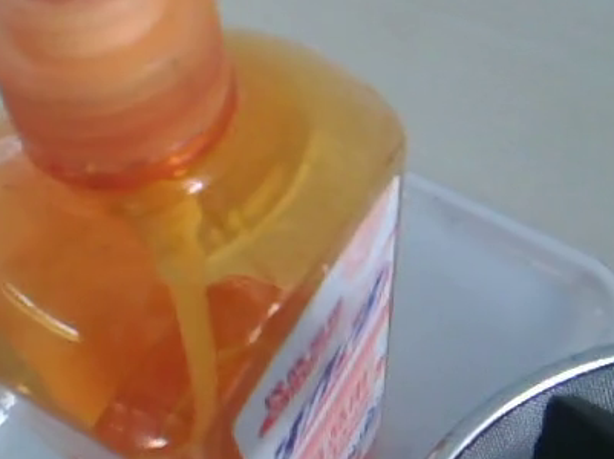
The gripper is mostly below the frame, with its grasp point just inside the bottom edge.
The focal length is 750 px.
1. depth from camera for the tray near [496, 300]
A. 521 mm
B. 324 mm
B
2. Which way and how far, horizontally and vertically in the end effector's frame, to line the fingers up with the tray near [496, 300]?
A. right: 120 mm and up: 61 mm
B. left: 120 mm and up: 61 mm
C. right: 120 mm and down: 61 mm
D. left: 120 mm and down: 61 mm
C
